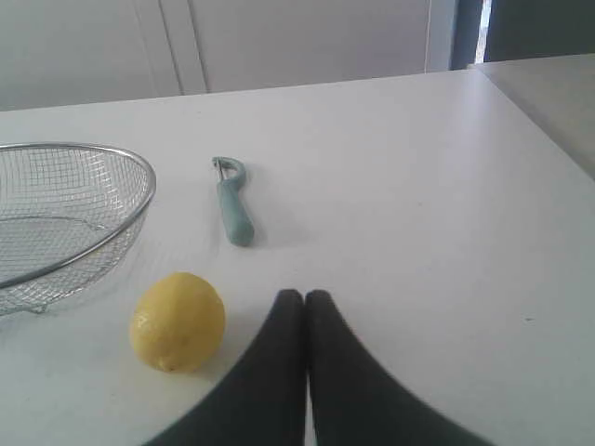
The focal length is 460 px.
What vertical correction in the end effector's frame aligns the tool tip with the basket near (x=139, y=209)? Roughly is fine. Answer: down by 5 centimetres
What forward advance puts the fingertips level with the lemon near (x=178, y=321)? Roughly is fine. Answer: 13 centimetres
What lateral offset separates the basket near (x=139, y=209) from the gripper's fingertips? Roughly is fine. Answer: left by 12 centimetres
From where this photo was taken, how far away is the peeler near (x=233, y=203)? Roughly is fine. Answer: 44 centimetres
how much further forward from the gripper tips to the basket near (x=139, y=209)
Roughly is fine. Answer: 23 centimetres
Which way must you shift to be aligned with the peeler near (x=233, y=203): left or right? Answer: left
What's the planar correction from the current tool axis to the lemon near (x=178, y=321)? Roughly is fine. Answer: left by 7 centimetres, down by 9 centimetres
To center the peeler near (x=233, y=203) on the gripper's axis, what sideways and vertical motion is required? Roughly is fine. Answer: left by 6 centimetres, down by 8 centimetres
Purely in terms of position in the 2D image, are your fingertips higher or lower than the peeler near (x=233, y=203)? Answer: lower
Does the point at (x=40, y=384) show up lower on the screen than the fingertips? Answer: yes
